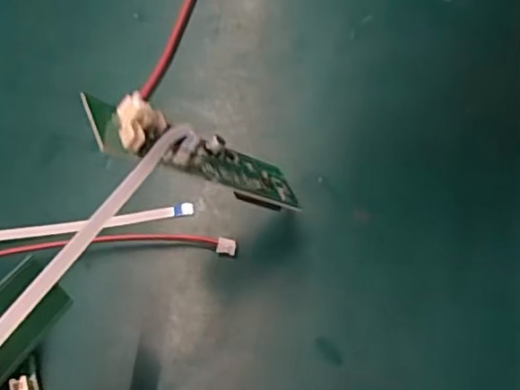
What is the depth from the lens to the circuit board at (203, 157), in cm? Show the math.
Edges: (85, 112), (287, 182)
Physical size parallel to the image plane ≈ 6.8 cm
Size in pixels = √((287 − 85)² + (182 − 112)²) = 214 px
Focal length ≈ 620 px
Distance from the camera = focal length × physical size / size in pixels = 620 × 6.8 / 214 = 19.7 cm
